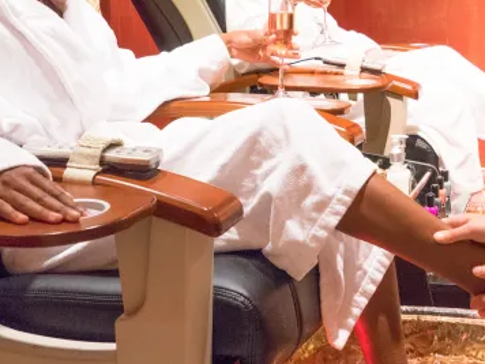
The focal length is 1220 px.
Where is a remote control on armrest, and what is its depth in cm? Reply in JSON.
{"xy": [106, 158], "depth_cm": 174.6}
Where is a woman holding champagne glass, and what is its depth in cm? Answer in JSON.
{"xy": [318, 33], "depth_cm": 369.6}
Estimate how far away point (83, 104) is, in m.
2.171
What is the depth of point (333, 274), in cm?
194.9
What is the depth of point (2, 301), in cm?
182.0
